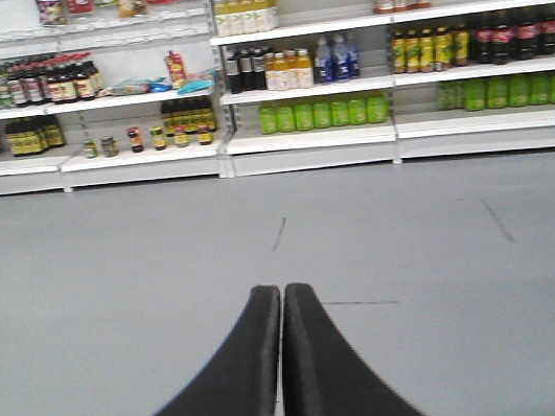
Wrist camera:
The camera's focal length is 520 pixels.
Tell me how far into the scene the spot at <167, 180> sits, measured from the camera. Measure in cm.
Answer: 288.0 centimetres
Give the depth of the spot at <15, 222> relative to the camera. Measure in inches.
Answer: 103.8 inches
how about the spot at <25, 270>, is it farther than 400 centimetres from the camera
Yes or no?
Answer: no
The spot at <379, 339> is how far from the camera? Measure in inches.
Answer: 58.7 inches
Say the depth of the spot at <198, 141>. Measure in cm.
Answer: 290.4 centimetres
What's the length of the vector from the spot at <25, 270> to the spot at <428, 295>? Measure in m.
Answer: 1.594 metres
